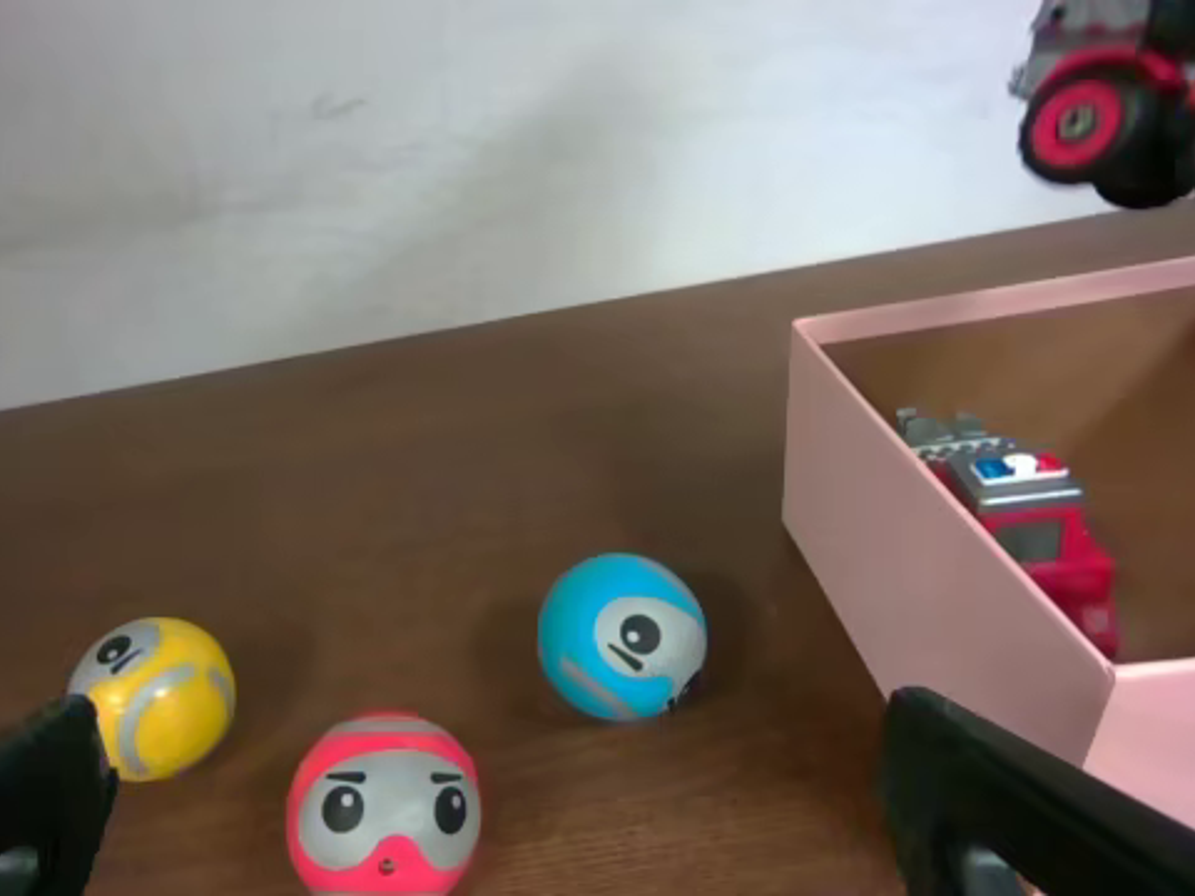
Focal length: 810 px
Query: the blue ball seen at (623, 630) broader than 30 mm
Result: Yes.
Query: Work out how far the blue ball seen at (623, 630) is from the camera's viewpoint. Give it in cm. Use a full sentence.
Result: The blue ball seen at (623, 630) has a depth from the camera of 26.3 cm.
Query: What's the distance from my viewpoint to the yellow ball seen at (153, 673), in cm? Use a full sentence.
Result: In camera coordinates, the yellow ball seen at (153, 673) has a depth of 27.7 cm.
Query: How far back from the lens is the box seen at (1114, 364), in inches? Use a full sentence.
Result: Looking through the camera, the box seen at (1114, 364) is about 13.1 in away.
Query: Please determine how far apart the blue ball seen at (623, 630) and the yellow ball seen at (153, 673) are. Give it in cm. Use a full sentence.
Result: Measured point to point, the blue ball seen at (623, 630) and the yellow ball seen at (153, 673) are 16.1 cm apart.
